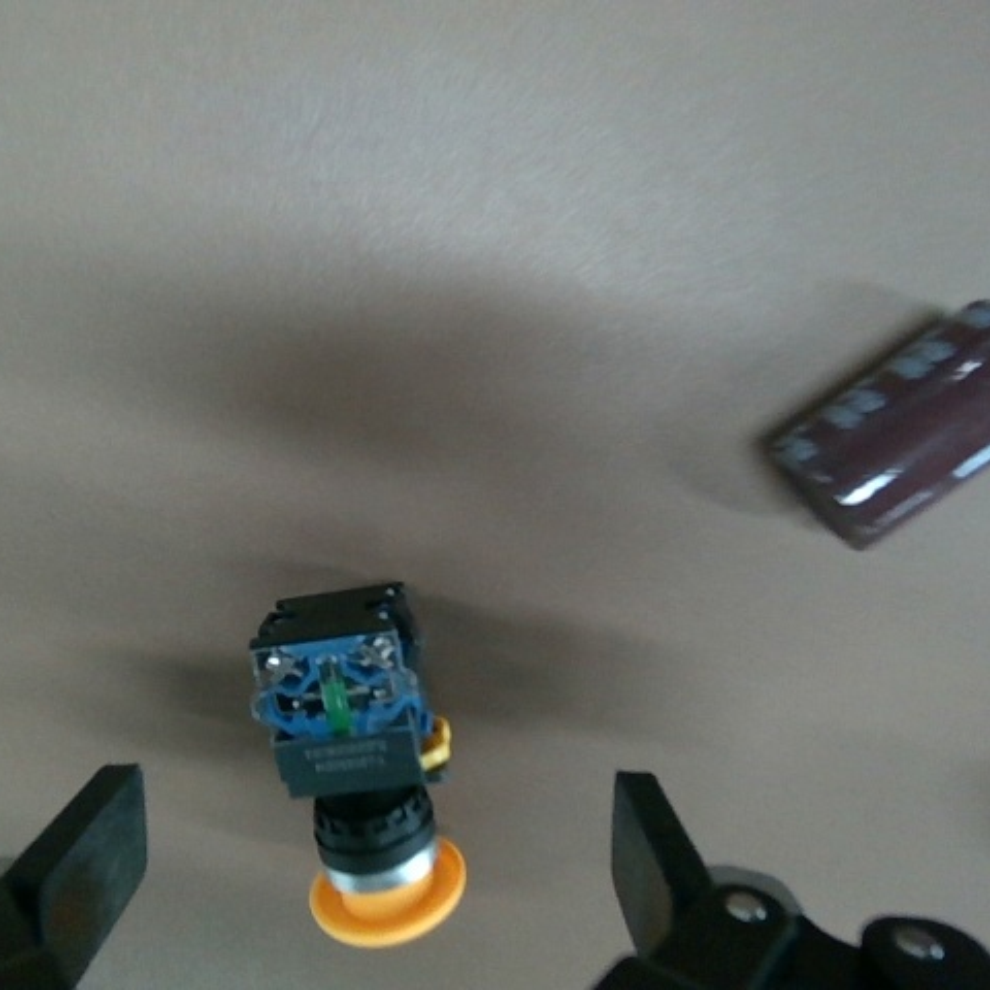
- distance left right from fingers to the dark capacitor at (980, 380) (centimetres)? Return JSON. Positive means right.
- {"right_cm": 11.9}
